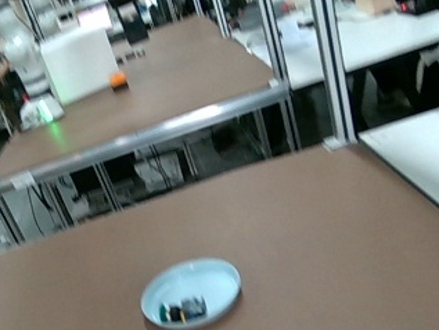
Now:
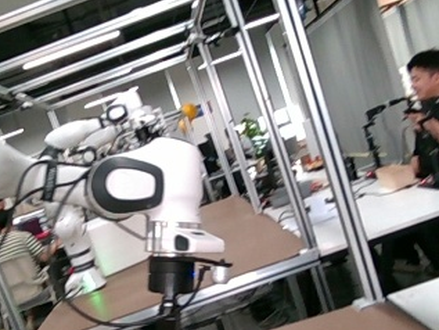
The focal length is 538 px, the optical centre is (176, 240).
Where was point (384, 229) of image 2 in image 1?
[358, 60]
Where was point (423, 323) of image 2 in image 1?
[393, 167]
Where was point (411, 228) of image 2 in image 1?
[388, 60]
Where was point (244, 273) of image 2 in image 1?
[209, 105]
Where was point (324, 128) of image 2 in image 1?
out of view
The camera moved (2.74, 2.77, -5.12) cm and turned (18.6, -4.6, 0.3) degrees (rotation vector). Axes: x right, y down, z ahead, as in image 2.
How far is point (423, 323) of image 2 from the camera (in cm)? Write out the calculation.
Match in image 1: (393, 167)
Lens distortion: small
Without the rotation = (393, 167) rotated by (-18.6, 4.6, -0.3) degrees = (448, 343)
Shift in x = 448 - 423 = 25 px
Pixels from centre = 448 - 176 = 272 px
Depth = (focal length * move right - pixels from centre * move ahead) / shift = (538 * 2.74 - 272 * (-5.12)) / 25 = (1474.12 - (-1392.64)) / 25 = 2866.76 / 25 = 114.7 cm
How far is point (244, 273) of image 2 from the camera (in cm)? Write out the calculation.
Match in image 1: (209, 105)
Lens distortion: small
Without the rotation = (209, 105) rotated by (-18.6, 4.6, -0.3) degrees = (251, 282)
Shift in y = 282 - 273 = 9 px, too small to triangulate
Depth by eye ~ 206.2 cm
